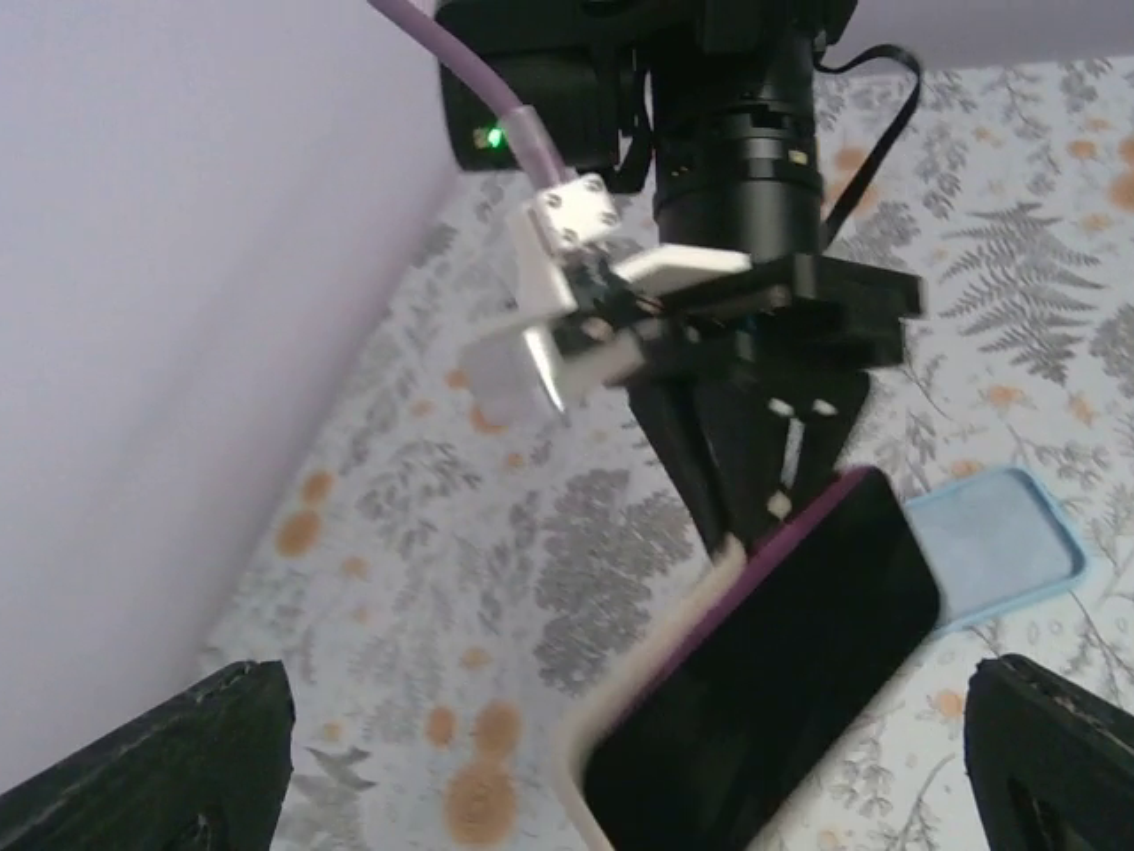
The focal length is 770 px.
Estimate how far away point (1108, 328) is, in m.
0.48
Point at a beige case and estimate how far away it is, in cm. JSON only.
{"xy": [704, 594], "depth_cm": 23.5}
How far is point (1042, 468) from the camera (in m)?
0.44
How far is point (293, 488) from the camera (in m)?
0.62
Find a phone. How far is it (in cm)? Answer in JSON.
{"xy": [693, 740], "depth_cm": 21.5}
